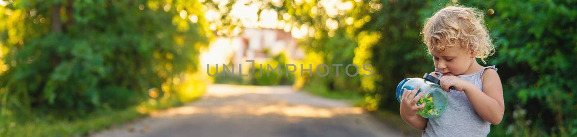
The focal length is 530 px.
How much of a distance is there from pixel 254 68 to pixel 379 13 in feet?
120

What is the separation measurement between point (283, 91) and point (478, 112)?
1242 inches

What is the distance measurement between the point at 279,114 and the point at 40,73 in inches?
246

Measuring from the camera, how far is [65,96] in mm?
11273

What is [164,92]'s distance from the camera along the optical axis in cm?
1573

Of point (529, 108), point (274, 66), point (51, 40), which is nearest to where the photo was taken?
point (529, 108)

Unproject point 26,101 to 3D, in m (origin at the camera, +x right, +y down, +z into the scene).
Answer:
(-5.49, 0.69, 11.11)

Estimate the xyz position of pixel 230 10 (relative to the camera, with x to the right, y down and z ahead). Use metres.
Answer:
(-1.22, -1.22, 11.16)

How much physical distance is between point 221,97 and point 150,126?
12055 millimetres

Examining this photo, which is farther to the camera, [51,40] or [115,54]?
[115,54]

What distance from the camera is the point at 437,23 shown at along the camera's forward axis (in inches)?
84.0

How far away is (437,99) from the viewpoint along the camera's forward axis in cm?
212

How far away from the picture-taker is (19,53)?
10.6 m

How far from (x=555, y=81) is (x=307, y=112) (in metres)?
9.46

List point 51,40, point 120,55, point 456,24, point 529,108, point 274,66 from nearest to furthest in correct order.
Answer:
point 456,24 → point 529,108 → point 51,40 → point 120,55 → point 274,66

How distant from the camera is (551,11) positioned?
5906 mm

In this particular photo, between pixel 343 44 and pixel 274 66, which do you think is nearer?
pixel 343 44

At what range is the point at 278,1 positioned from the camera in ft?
35.5

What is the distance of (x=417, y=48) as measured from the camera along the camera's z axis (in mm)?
10812

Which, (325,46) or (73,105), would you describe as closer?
(73,105)

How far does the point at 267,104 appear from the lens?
19.4 m

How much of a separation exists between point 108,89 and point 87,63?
3340 mm

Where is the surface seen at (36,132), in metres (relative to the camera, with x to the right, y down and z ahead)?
(-4.14, 1.05, 8.71)
